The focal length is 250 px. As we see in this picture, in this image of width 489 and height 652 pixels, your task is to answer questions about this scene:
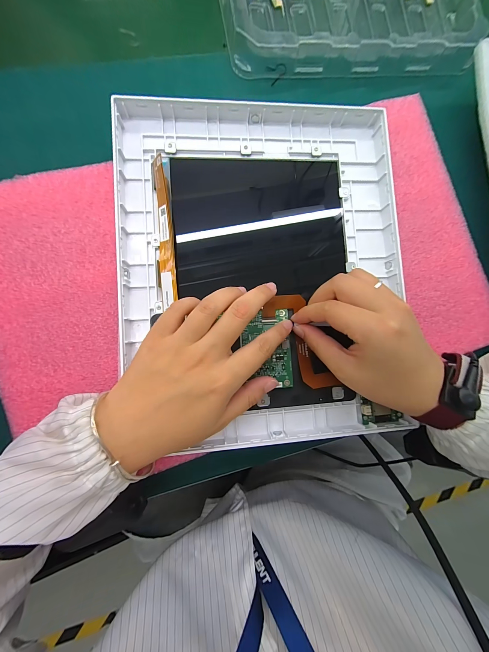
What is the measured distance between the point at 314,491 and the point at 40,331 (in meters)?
0.339

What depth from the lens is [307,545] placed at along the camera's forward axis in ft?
0.712

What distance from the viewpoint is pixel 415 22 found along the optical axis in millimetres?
309

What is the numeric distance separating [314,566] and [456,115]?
0.495m

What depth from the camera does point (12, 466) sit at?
0.464 feet

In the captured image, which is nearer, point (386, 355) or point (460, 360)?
point (386, 355)

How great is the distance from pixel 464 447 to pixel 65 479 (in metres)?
0.262

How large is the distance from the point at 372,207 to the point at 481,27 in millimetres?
275

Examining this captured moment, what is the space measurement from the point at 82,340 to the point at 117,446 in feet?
0.374

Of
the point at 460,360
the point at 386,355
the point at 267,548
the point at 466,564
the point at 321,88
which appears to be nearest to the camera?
the point at 386,355

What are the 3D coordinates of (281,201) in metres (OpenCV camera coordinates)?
(0.123, -0.416, 0.823)

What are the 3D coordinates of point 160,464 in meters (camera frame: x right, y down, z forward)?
(-0.076, 0.125, 0.221)

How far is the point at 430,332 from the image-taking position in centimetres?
26.2

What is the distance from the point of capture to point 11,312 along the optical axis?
0.216 meters

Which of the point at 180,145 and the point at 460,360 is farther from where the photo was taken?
the point at 180,145

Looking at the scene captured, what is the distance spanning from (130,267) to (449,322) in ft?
1.072

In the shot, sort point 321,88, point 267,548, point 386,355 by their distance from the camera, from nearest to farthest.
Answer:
1. point 386,355
2. point 267,548
3. point 321,88

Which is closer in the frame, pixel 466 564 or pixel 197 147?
pixel 197 147

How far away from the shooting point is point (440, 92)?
296mm

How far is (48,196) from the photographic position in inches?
8.88

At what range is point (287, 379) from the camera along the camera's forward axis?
0.218m

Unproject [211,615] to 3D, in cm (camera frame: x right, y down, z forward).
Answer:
(-2.5, 22.0, 18.7)

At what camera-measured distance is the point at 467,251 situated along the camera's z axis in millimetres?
270
